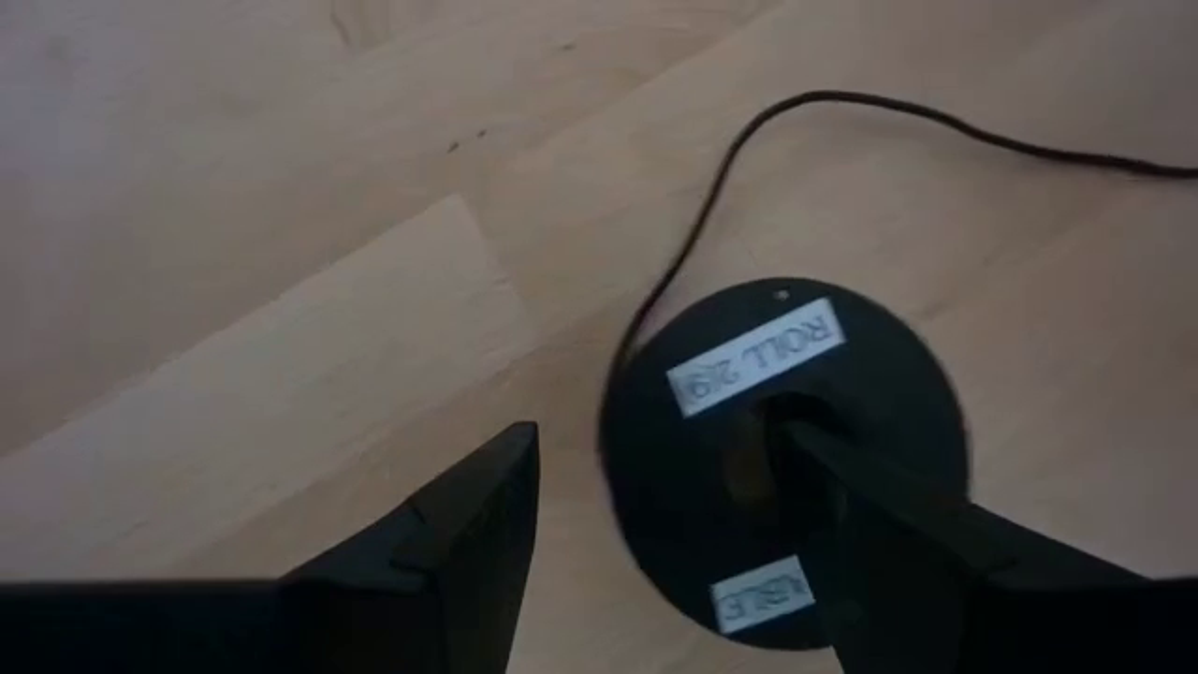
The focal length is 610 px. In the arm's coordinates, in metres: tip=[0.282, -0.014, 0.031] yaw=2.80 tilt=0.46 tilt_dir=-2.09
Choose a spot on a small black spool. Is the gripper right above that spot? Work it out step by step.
Small black spool: pixel (867, 390)
Spot straight below the gripper: (659, 448)
Offset right in the image: about 0.036 m
Offset up in the image: about 0.011 m
Image right, in the arm's axes = (cos(yaw), sin(yaw)) = (cos(2.80), sin(2.80)) = (-0.942, 0.335)
Image up, in the arm's axes = (-sin(yaw), cos(yaw)) = (-0.335, -0.942)
Move = offset right * image right + offset up * image up = 0.036 * (-0.942, 0.335) + 0.011 * (-0.335, -0.942) = (-0.038, 0.002) m
New position = tip + move = (0.282, -0.014) + (-0.038, 0.002) = (0.244, -0.012) m
Distance to move = sqrt((-0.038)^2 + 0.002^2) = 0.038 m
Lined up (within 0.02 m)? 0.038 >= 0.02, so no
